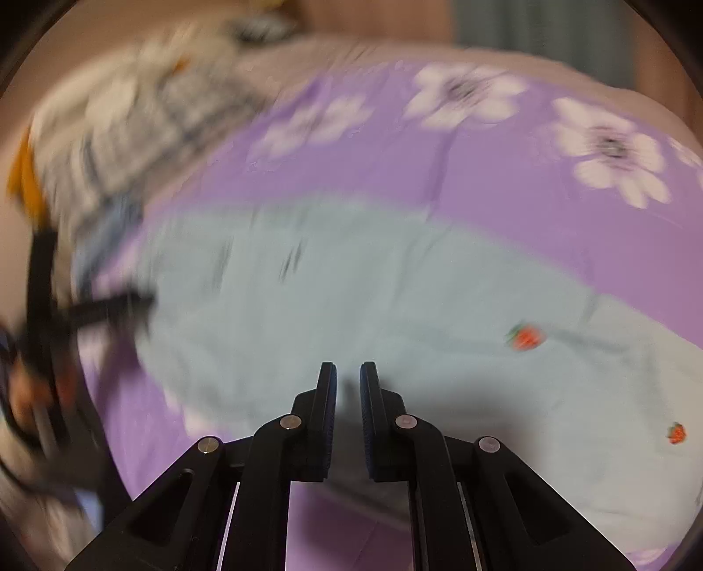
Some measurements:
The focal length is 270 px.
Prompt: Need depth of the spot at pixel column 186, row 140 from the camera. Use a full sentence.
Response: The camera is separated from the spot at pixel column 186, row 140 by 53.3 cm.

Prompt: Determine whether the spot at pixel column 251, row 294 is positioned farther from the camera than the spot at pixel column 175, row 209. (yes/no)
Response: No.

Prompt: What distance separates the spot at pixel column 361, row 139 from the camera? Use a full sentence.
Response: Looking through the camera, the spot at pixel column 361, row 139 is about 35.5 cm away.

Prompt: distance camera the spot at pixel column 450, row 194
Use a full sentence.
Response: From the viewpoint of this photo, the spot at pixel column 450, row 194 is 22.8 cm away.

Prompt: Work out how far the spot at pixel column 251, row 294 is from the spot at pixel column 186, row 140. Use a full sentence.
Response: In the real scene, the spot at pixel column 251, row 294 and the spot at pixel column 186, row 140 are separated by 65.6 cm, point to point.

Prompt: From where this photo was taken, how far away is the spot at pixel column 186, row 341? Use a full sentence.
Response: The distance from the camera to the spot at pixel column 186, row 341 is 18.6 cm.

